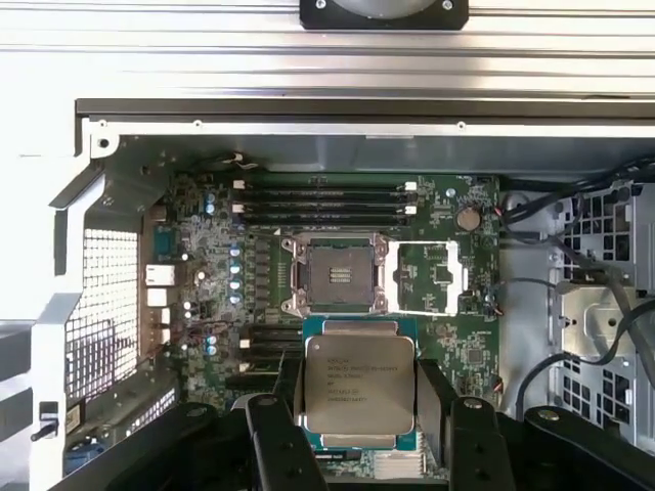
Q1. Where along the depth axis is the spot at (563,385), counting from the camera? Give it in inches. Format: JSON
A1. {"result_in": 14.6}

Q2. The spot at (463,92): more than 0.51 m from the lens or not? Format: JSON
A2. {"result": false}

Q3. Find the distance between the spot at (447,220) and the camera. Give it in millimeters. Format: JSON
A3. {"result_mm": 364}

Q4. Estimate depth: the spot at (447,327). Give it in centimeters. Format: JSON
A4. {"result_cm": 36.4}

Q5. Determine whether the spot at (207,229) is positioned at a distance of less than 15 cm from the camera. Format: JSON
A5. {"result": false}

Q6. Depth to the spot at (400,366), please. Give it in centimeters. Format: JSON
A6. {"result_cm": 15.8}

